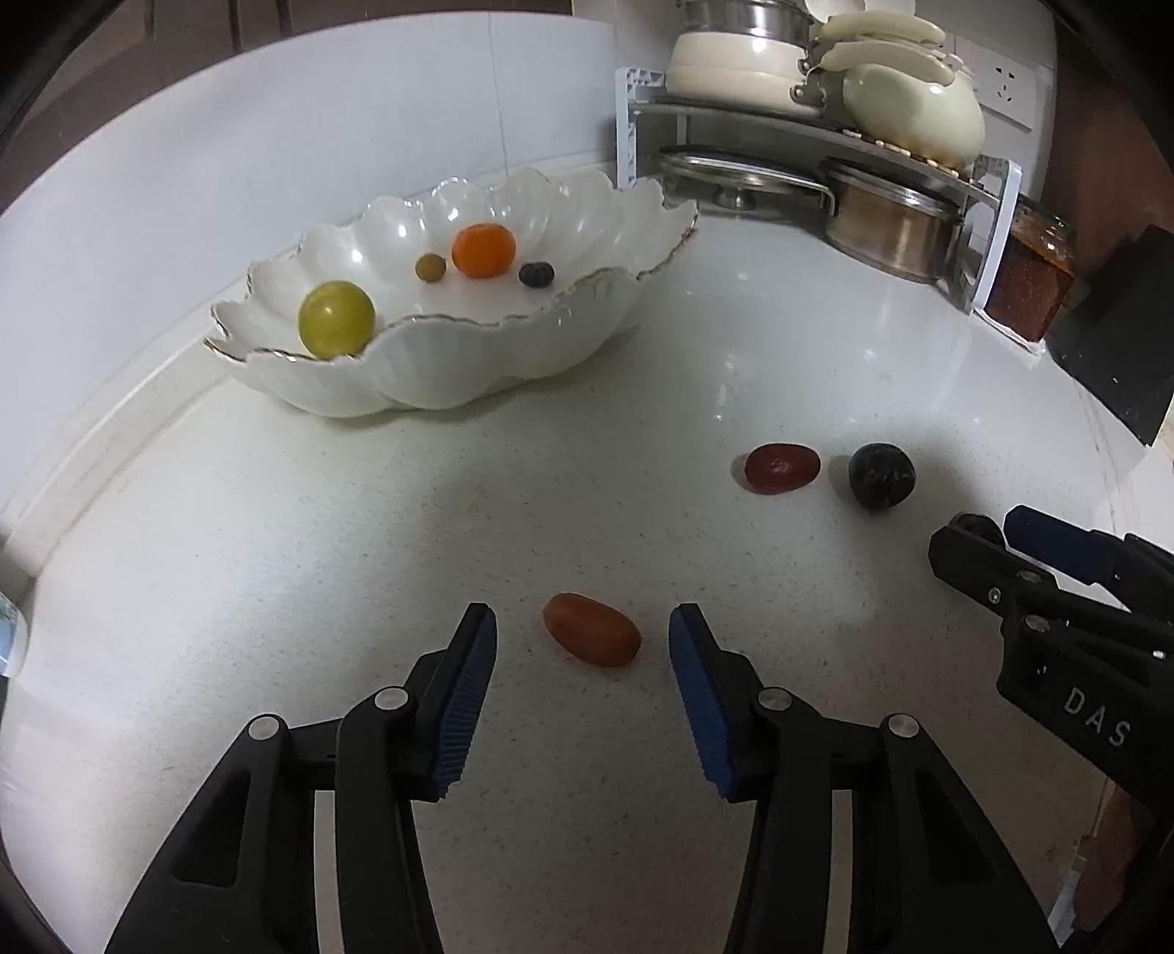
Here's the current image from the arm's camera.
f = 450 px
### Estimate where the dark berry is relative to the camera in 3D, returning x, y, z in cm with axes x right, y down, z forward.
(-2.9, -14.1, 25.9)

